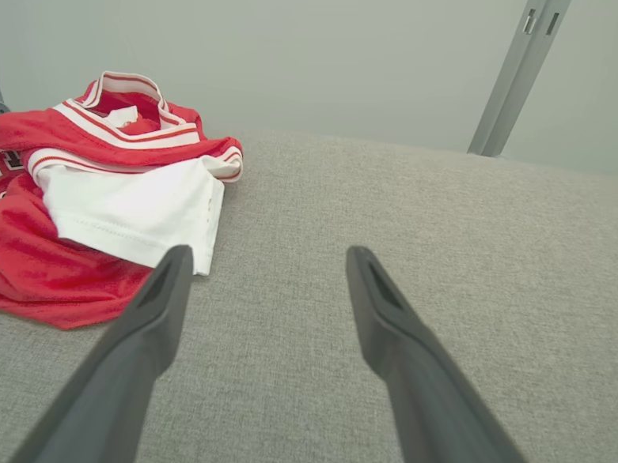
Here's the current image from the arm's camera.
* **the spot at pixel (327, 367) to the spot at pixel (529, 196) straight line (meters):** 0.266
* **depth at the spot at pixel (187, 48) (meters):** 0.645
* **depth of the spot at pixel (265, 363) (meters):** 0.186
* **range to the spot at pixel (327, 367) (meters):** 0.190
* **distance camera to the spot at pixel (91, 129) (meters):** 0.257
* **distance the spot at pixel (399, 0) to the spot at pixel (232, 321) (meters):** 0.641
